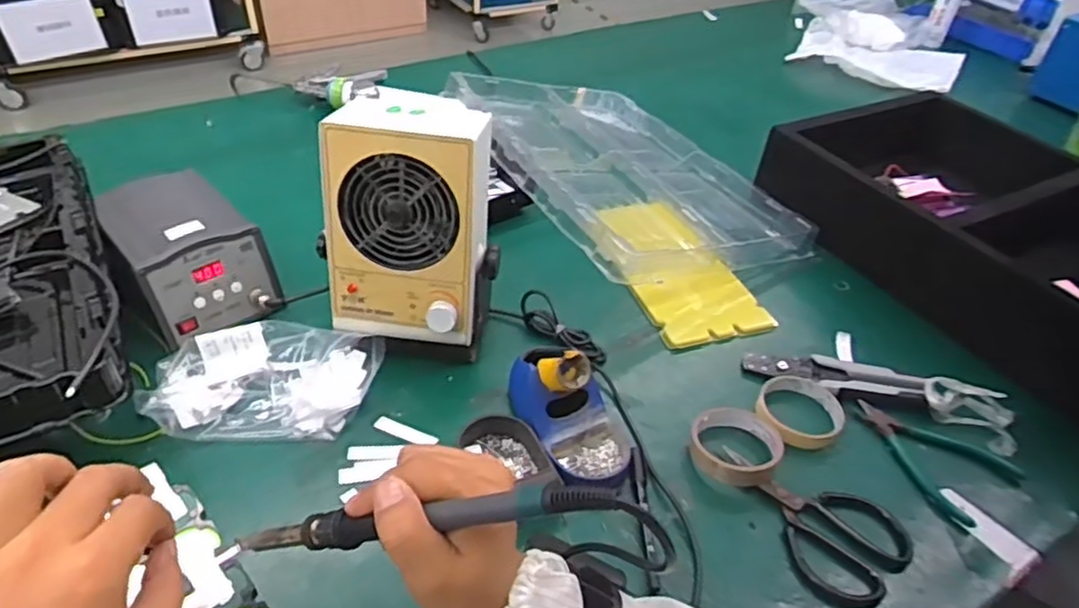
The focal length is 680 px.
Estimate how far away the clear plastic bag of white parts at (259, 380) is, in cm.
66.6
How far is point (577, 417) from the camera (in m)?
0.606
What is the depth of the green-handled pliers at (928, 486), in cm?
69.9
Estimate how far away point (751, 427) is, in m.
0.648
